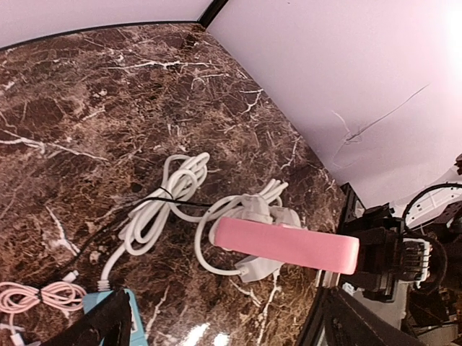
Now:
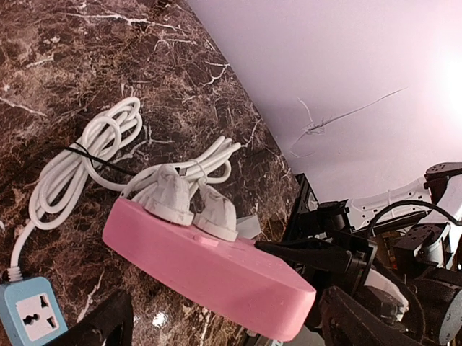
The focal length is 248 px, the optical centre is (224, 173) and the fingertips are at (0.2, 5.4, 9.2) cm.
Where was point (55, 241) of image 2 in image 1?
[126, 262]
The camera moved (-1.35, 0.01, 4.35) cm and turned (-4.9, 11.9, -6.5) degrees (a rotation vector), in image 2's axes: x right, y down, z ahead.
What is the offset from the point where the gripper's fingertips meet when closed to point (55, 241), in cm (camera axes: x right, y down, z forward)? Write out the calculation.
In image 1: (126, 262)
Lens distortion: too large to triangulate
Depth ≈ 20.2 cm
Right of the camera ≈ -16.9 cm
Down from the camera ≈ 6.7 cm
From the fingertips = (right, down, depth) - fingertips = (-16.9, 6.7, 20.2) - (0.2, 5.4, 9.2) = (-17.1, 1.3, 11.0) cm
Between the fingers? no
